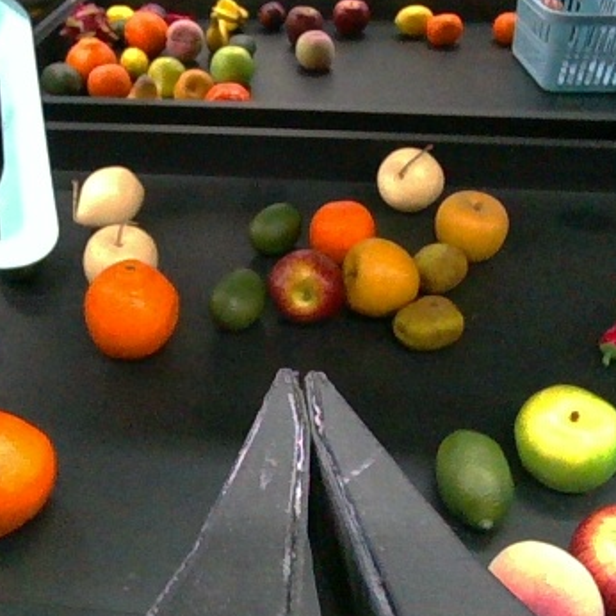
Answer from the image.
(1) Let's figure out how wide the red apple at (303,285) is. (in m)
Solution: 0.079 meters.
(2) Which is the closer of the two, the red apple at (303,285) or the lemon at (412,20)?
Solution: The red apple.
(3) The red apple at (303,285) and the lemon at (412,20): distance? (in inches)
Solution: 49.0 inches.
